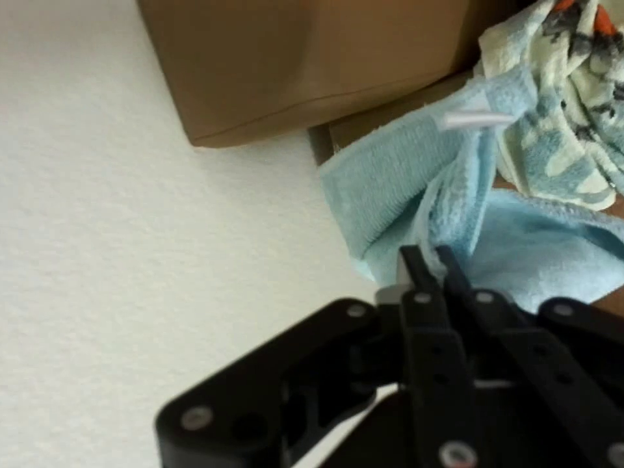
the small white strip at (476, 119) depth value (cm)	16
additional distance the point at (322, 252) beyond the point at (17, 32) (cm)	25
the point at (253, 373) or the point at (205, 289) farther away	point at (205, 289)
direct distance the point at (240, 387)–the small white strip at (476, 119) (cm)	11
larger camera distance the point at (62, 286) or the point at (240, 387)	point at (62, 286)
